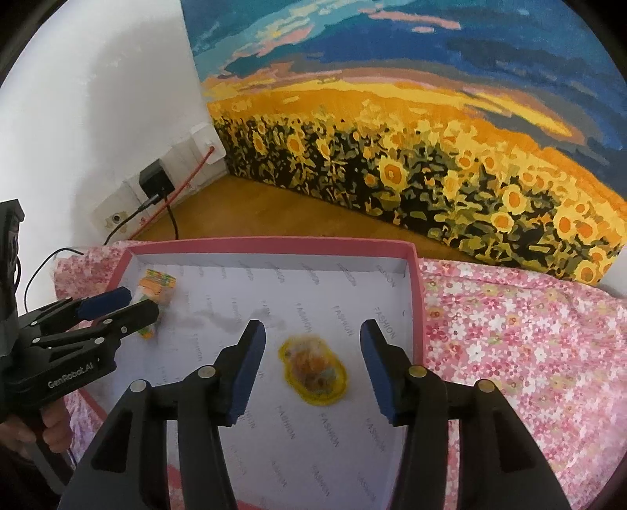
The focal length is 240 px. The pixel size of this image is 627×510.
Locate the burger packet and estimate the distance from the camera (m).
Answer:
[155, 292], 0.174 m

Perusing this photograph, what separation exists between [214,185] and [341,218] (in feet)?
0.761

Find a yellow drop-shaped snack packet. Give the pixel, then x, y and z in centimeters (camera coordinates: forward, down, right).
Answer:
(314, 365), at (12.4, 5.6, 0.0)

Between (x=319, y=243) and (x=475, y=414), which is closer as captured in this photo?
(x=475, y=414)

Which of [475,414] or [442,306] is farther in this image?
[442,306]

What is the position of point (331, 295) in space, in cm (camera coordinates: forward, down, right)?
(16.3, 2.2, 1.2)

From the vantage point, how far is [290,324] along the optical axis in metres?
0.158

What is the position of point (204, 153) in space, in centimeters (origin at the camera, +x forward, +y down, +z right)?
(27.6, -14.7, -14.8)

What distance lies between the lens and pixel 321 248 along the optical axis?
0.159m

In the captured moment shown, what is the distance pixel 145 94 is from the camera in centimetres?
21.2

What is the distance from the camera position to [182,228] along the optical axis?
11.76 inches

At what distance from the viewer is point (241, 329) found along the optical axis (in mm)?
163

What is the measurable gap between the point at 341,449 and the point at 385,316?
0.087 m

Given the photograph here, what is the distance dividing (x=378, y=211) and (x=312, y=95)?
0.128 metres

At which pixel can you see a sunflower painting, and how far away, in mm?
(431, 137), 143 mm

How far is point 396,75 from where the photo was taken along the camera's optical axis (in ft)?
0.406

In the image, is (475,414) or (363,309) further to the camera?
(363,309)

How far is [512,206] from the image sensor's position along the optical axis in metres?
0.130

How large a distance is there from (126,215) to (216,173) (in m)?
0.166

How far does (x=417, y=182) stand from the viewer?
17.8cm

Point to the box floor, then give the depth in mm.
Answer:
(287, 304), 167 mm
